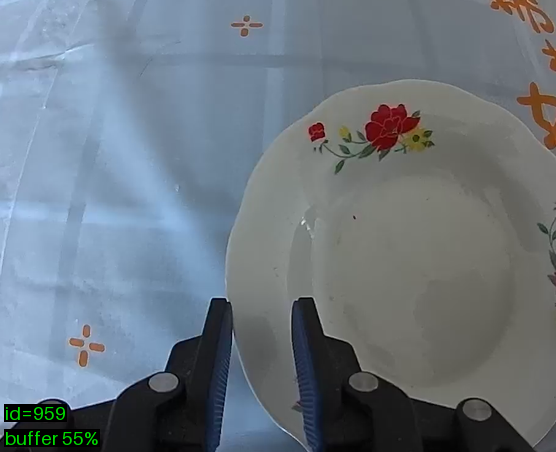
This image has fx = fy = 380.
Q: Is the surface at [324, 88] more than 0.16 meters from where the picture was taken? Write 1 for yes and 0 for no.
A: 1
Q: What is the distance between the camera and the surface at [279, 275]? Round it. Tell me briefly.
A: Its depth is about 0.13 meters.
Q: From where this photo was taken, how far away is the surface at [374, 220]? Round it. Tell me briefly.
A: It's about 0.16 meters away.
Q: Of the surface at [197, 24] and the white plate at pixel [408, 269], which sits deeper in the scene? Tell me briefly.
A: The surface at [197, 24] is the farther one.
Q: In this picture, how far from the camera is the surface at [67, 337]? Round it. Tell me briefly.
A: It's roughly 0.17 meters from the lens.
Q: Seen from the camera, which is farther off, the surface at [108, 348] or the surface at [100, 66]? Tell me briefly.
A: The farther one is the surface at [100, 66].
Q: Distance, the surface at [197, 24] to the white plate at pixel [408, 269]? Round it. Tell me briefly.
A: The distance is about 0.20 meters.
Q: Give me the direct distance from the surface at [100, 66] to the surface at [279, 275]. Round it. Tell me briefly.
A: Close to 0.19 meters.
